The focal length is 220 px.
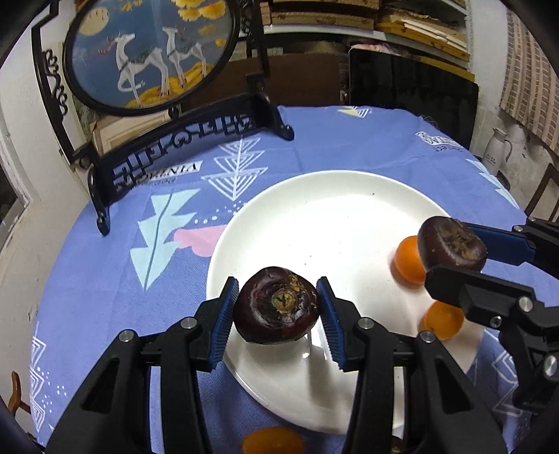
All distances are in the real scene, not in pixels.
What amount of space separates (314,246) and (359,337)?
0.139 metres

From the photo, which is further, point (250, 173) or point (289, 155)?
point (289, 155)

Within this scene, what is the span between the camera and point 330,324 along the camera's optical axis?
8.6 cm

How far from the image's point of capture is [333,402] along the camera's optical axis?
10.8 cm

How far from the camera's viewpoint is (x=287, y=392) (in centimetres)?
11.1

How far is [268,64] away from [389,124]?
11.98 inches

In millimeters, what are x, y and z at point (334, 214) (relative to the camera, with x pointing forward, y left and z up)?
(229, -63, 16)

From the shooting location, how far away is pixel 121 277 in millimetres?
206

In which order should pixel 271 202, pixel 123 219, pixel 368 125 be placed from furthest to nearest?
pixel 368 125 > pixel 123 219 > pixel 271 202

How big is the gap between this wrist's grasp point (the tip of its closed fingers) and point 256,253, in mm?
70

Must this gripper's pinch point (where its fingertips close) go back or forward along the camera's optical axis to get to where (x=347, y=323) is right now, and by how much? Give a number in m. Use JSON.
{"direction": "back", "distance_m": 0.053}

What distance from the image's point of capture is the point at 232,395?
0.125m

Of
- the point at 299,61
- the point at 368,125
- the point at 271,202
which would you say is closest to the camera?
the point at 271,202

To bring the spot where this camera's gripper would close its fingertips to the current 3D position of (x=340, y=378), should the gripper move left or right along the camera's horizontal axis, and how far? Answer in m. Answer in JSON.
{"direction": "right", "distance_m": 0.046}

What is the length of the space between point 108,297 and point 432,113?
5.450 ft

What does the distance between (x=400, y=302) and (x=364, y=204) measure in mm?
120

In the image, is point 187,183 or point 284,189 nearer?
point 284,189

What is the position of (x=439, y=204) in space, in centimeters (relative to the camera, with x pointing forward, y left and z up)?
(23.6, -22.8, 3.6)

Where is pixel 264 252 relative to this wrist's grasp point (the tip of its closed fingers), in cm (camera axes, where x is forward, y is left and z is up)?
(6.9, 1.1, 1.4)

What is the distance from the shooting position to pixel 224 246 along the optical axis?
0.591 feet

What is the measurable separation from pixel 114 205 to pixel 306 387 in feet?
1.306

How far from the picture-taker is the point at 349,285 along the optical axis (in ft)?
0.578

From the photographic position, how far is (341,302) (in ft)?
0.302

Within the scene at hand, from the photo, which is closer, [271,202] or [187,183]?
[271,202]

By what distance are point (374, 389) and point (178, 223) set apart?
265 mm

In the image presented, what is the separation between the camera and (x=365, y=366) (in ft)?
0.180

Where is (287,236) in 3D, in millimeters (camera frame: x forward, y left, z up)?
(213, -11, -7)
